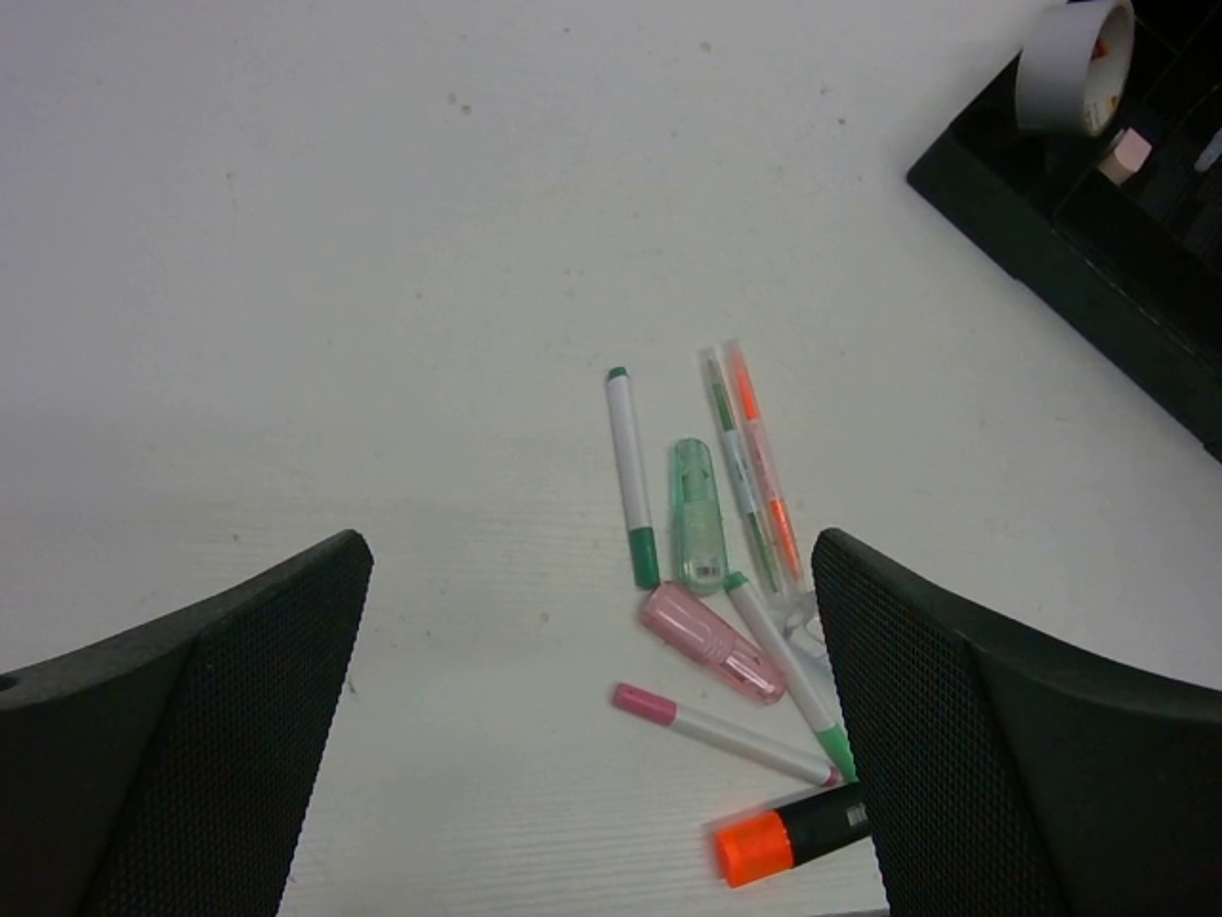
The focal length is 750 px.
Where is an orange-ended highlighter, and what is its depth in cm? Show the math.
Pixel: (757, 440)
Edge pixels: (728, 342), (800, 591)
Apparent span = sqrt((800 - 728)^2 + (591 - 342)^2) = 259 px
Physical span ≈ 15.1 cm
Depth = focal length * physical span / apparent span = 750 * 15.1 / 259 = 43.7 cm
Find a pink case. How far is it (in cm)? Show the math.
Pixel: (676, 616)
Edge pixels: (649, 596), (782, 695)
Apparent span = sqrt((782 - 649)^2 + (695 - 596)^2) = 166 px
Physical span ≈ 8.6 cm
Depth = focal length * physical span / apparent span = 750 * 8.6 / 166 = 38.9 cm
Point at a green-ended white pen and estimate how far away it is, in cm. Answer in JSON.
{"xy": [745, 597], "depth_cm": 39.5}
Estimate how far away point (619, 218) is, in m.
0.456
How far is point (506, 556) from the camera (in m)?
0.380
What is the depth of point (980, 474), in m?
0.459
